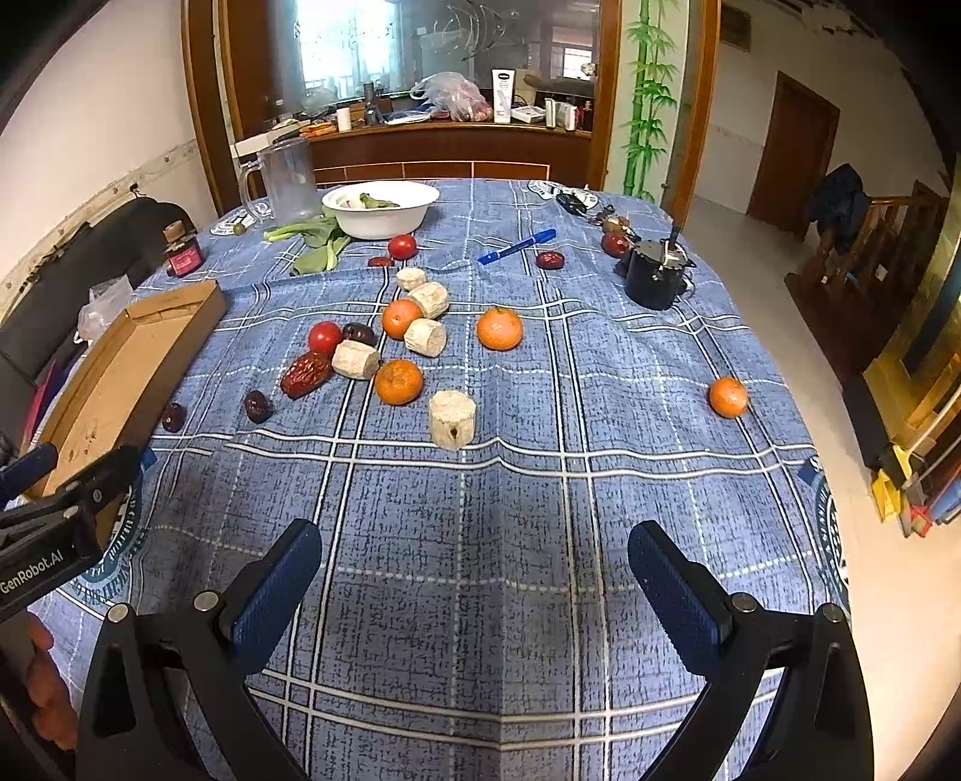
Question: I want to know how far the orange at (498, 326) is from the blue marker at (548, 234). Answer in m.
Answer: approximately 0.233 metres

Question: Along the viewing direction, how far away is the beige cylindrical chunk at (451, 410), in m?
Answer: approximately 0.223 metres

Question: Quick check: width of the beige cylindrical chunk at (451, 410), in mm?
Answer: approximately 27 millimetres

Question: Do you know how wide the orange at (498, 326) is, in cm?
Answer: approximately 3.6 centimetres

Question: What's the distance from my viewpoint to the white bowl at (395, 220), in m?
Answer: approximately 0.390 metres

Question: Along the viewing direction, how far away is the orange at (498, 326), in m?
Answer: approximately 0.276 metres

